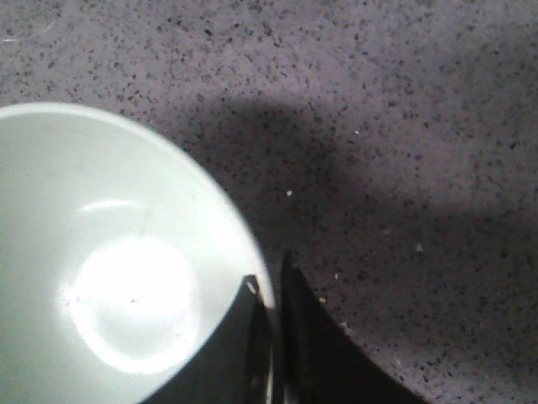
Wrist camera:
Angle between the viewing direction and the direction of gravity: 18 degrees
